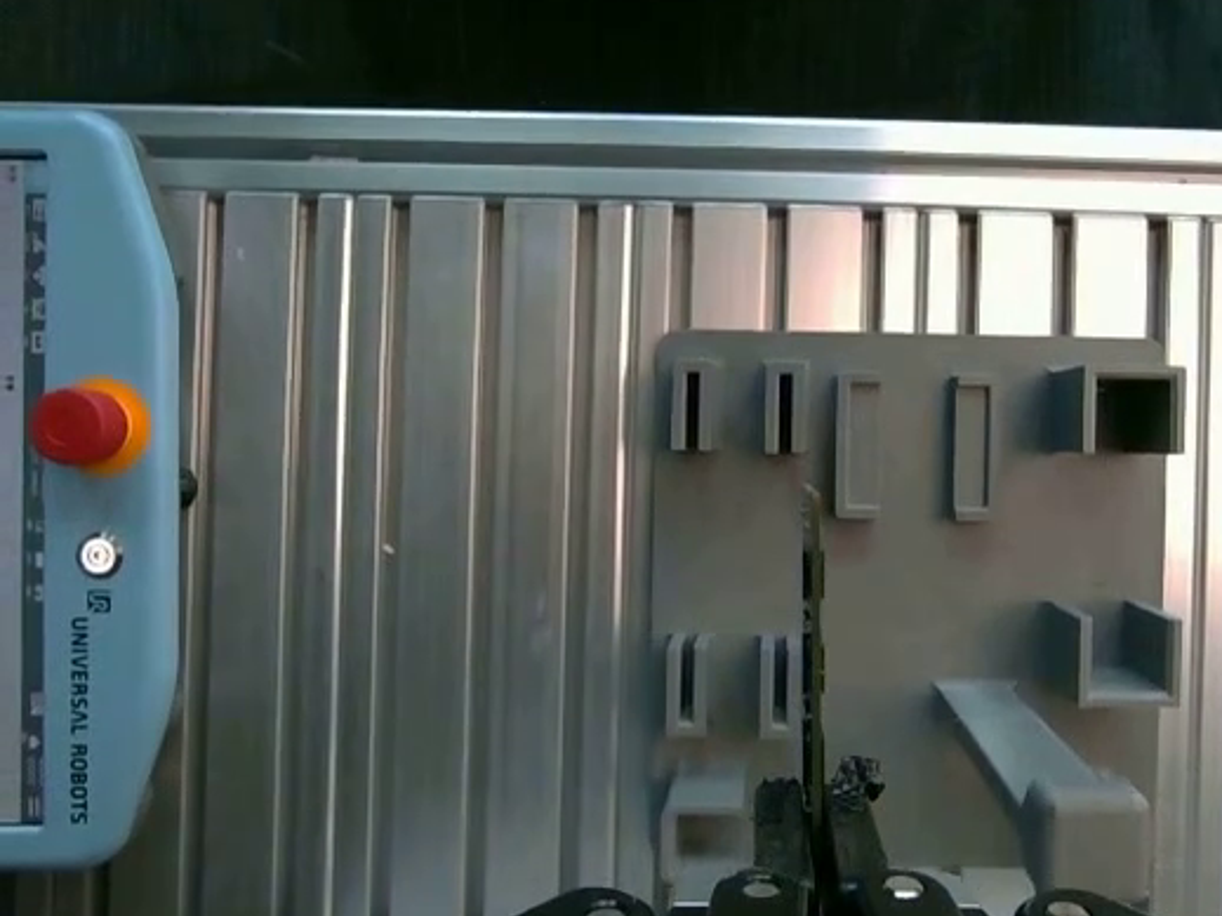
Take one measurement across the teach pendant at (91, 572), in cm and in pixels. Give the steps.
Actual size ≈ 28.9 cm
Opposite edges: (91, 114), (91, 865)
Apparent size = 865 - 114 = 751 px
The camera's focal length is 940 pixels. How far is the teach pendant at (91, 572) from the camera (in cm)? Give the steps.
Depth = focal length * actual size / apparent size = 940 * 28.9 / 751 = 36.2 cm
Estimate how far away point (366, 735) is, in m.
0.390
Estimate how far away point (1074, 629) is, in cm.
34.5
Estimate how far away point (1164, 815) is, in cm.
38.4
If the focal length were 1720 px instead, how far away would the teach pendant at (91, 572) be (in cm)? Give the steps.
Depth = focal length * actual size / apparent size = 1720 * 28.9 / 751 = 66.2 cm
